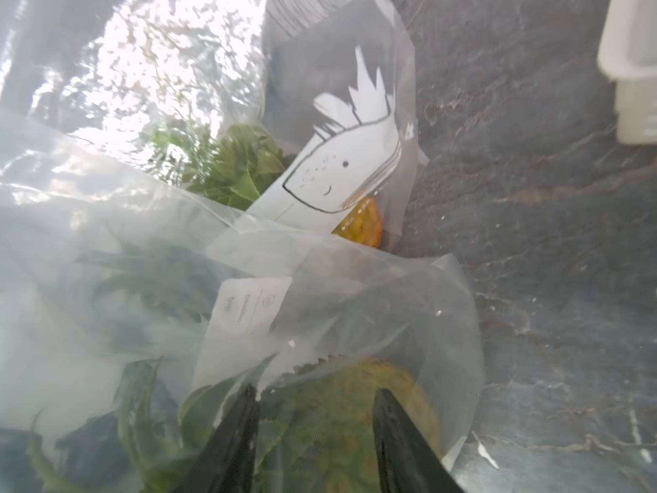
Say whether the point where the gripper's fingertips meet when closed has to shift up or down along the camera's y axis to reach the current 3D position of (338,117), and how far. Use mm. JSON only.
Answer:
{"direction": "up", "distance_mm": 118}

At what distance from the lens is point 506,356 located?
0.220 m

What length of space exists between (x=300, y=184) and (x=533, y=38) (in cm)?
27.5

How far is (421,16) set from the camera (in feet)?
1.186

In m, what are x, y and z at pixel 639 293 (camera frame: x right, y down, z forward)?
(0.200, 0.028, 0.187)

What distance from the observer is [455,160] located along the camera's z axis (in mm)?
285

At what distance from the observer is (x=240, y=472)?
0.075 meters

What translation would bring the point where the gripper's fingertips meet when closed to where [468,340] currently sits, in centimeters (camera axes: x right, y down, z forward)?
(12.1, 2.3, 14.1)

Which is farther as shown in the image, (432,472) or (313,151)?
(313,151)

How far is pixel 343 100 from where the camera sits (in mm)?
151

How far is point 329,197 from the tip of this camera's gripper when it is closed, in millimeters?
125

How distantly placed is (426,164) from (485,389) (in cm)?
20.6

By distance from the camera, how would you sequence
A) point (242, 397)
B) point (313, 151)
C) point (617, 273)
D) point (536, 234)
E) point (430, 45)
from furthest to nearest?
point (430, 45) > point (536, 234) > point (617, 273) > point (313, 151) > point (242, 397)

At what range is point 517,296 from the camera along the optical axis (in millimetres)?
225

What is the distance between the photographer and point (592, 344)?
0.636 feet

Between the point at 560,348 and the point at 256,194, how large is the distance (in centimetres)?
23.3

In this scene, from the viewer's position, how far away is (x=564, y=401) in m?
0.195

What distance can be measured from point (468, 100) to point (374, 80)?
0.193 metres

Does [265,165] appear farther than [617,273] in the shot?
No

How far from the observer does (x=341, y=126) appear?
0.159 metres

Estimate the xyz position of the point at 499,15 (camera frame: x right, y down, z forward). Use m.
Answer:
(0.178, -0.225, 0.295)

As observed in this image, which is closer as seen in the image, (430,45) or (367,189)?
(367,189)

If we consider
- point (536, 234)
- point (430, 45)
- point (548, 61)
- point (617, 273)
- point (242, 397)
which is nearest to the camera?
point (242, 397)

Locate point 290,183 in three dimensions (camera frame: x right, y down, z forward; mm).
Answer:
(-24, -36, 167)

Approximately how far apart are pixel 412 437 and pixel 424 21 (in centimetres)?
43.4

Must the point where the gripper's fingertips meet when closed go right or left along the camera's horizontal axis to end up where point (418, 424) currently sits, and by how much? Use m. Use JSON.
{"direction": "right", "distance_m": 0.072}

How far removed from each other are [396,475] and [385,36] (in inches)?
6.91
